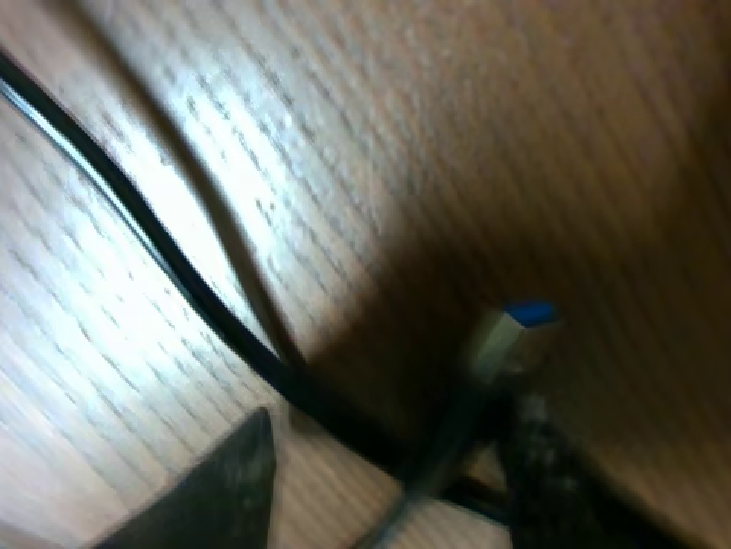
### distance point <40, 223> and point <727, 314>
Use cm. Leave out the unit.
12.4

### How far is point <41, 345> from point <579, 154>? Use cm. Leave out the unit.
11.0

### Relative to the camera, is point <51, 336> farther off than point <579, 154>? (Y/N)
Y

